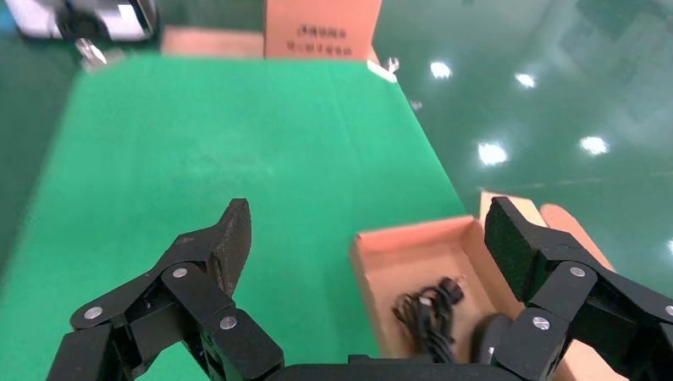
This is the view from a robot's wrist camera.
camera depth of the upright carton at pixel (x=323, y=19) (centimetres): 116
camera depth of the spot at pixel (x=93, y=337) (centimetres): 8
camera depth of the spot at pixel (x=55, y=57) (centimetres): 158
